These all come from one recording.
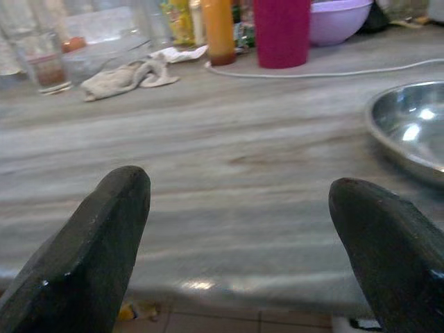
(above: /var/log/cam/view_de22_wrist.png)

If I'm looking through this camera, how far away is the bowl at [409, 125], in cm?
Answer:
Approximately 23.0 centimeters.
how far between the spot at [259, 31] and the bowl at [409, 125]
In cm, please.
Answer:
About 29.2 centimeters apart.
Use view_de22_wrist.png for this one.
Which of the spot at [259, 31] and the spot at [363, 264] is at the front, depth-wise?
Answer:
The spot at [363, 264] is closest.
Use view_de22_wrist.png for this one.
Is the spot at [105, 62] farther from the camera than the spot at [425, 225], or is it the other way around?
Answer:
Looks like the spot at [105, 62].
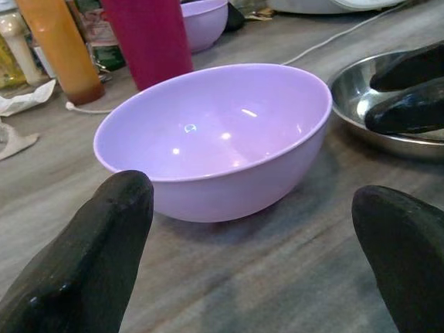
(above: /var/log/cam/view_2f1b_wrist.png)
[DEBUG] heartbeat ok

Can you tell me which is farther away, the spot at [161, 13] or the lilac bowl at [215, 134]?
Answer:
The spot at [161, 13] sits farther back.
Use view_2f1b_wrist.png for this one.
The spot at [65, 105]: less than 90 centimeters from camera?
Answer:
yes
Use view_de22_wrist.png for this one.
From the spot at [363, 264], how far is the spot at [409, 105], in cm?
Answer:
It's about 21.2 centimeters.
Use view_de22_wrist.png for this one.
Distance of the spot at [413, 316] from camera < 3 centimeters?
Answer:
no
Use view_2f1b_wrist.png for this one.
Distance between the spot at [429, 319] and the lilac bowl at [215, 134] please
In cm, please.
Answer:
approx 20.6 centimeters
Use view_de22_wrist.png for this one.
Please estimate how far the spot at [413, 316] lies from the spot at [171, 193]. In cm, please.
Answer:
About 18.0 centimeters apart.
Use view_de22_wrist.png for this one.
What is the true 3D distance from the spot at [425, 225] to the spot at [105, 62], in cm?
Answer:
About 55.3 centimeters.
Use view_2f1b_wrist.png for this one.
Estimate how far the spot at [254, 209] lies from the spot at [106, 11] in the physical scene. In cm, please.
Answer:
About 33.4 centimeters, straight-line.
